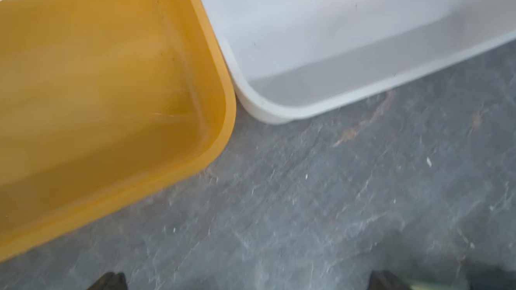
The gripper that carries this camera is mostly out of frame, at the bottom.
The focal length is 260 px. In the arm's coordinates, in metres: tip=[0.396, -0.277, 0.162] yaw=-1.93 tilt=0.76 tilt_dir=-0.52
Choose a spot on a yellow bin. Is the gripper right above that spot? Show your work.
Yellow bin: pixel (55, 99)
Where the gripper would land: (219, 240)
Error right in the picture ≈ -0.159 m
Error up in the picture ≈ 0.121 m
Picture right, in the arm's axes = (cos(yaw), sin(yaw)) = (cos(-1.93), sin(-1.93)) = (-0.352, -0.936)
Picture up, in the arm's axes = (-sin(yaw), cos(yaw)) = (0.936, -0.352)
Move = error right * picture right + error up * picture up = -0.159 * (-0.352, -0.936) + 0.121 * (0.936, -0.352) = (0.169, 0.106) m
Goal = tip + move = (0.396, -0.277) + (0.169, 0.106) = (0.565, -0.171) m
Distance to move = sqrt(0.169^2 + 0.106^2) = 0.199 m
Lined up (within 0.02 m)? 0.199 >= 0.02, so no
